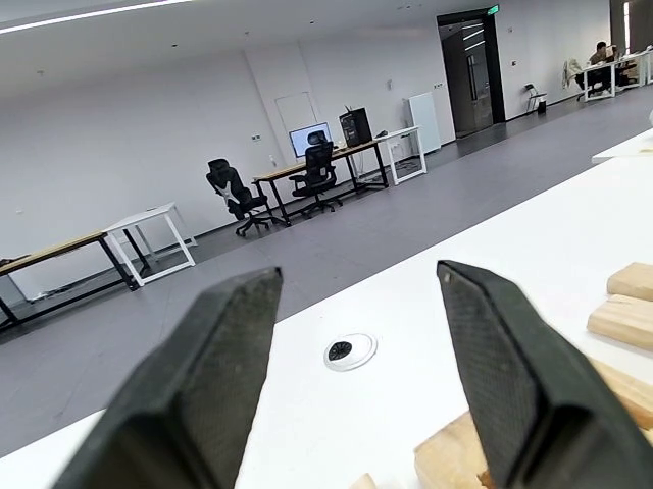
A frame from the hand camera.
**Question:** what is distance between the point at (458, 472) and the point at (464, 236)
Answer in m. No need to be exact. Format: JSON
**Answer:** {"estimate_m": 0.43}

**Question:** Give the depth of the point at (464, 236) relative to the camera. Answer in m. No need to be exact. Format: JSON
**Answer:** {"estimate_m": 0.56}

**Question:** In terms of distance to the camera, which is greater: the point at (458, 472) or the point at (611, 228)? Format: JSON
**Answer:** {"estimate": "point at (611, 228)"}

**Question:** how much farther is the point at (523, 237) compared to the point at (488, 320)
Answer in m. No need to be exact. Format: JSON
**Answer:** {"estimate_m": 0.43}

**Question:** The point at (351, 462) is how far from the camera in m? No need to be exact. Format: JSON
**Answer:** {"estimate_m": 0.23}

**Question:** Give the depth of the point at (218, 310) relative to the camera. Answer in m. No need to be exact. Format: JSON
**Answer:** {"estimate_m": 0.07}

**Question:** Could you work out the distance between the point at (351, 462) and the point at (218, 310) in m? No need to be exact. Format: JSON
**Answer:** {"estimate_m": 0.22}

